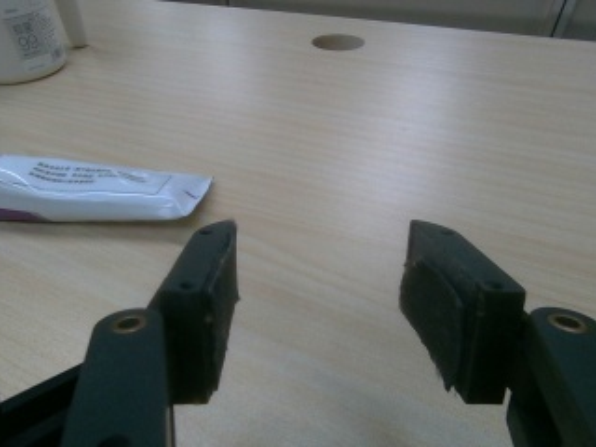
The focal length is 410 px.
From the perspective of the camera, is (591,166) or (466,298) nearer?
(466,298)

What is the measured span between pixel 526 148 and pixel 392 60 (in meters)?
0.153

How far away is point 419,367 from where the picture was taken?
0.136 m

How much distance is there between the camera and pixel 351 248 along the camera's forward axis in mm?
178

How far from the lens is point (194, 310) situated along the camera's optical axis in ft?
0.227

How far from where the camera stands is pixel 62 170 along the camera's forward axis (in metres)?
0.185

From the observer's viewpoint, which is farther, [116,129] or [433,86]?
[433,86]

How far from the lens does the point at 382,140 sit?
0.246 meters

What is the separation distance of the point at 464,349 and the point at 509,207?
14.6 centimetres

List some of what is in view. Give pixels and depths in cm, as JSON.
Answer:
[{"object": "tube", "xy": [47, 187], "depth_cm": 17.8}]

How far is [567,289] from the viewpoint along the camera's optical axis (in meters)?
0.159

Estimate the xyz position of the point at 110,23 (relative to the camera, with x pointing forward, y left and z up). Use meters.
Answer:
(0.444, 0.210, 0.224)

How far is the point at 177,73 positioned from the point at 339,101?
14.1 cm

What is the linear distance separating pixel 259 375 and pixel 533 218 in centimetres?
14.5

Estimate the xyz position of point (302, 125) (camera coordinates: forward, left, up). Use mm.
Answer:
(260, -3, 63)

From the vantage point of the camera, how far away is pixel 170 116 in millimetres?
273

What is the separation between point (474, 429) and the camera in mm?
121

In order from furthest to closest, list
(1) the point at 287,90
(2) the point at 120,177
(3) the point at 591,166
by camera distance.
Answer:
(1) the point at 287,90 → (3) the point at 591,166 → (2) the point at 120,177
